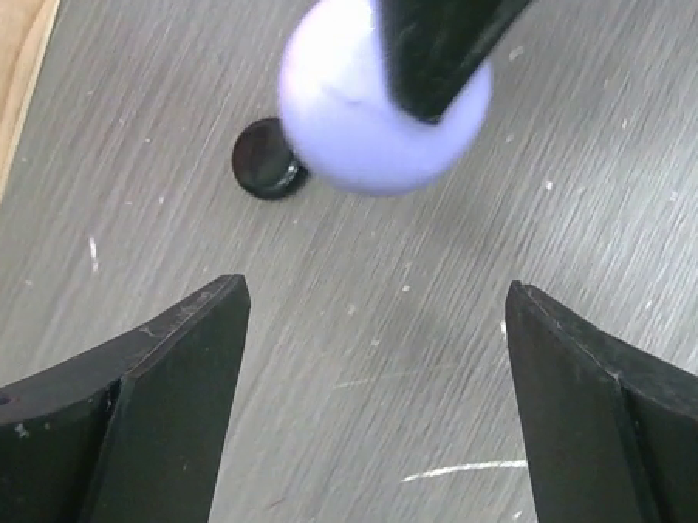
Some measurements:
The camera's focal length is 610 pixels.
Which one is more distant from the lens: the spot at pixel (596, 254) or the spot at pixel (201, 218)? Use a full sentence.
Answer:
Of the spot at pixel (596, 254) and the spot at pixel (201, 218), the camera is farther from the spot at pixel (201, 218).
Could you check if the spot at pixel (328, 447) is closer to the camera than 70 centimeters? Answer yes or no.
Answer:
Yes
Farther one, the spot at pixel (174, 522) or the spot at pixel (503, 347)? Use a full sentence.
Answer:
Comparing how far the spot at pixel (174, 522) and the spot at pixel (503, 347) are from the camera, the farther is the spot at pixel (503, 347).
